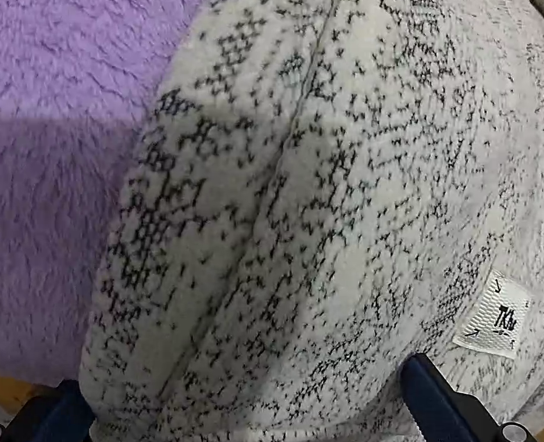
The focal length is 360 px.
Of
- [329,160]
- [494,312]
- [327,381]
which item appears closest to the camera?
[329,160]

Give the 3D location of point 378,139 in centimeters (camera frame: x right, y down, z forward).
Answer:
(2.1, -1.7, 6.8)

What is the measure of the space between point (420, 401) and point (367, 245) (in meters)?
0.05

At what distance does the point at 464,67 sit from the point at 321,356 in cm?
8.4

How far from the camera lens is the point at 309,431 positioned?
0.310 ft

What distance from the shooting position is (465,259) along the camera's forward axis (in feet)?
0.32

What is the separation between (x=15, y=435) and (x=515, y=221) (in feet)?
0.54

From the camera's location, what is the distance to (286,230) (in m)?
0.07

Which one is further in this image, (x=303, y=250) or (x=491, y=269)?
(x=491, y=269)

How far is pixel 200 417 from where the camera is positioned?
0.251 ft

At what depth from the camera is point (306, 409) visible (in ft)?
0.29

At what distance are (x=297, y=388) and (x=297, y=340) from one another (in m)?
0.02

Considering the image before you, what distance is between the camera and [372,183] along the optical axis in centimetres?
7.0

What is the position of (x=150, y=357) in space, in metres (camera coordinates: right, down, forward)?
(-0.025, 0.028, 0.067)

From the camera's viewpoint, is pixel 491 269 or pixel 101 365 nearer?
pixel 101 365

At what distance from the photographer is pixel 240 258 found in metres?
0.07

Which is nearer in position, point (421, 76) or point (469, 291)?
point (421, 76)

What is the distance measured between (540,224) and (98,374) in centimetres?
17.2

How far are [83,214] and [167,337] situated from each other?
0.095 feet

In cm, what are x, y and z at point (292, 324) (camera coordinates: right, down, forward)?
(0.4, 2.2, 7.3)

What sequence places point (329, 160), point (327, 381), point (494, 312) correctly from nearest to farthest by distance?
point (329, 160), point (327, 381), point (494, 312)

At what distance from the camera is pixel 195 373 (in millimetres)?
71

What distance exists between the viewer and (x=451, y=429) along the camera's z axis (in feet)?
0.23
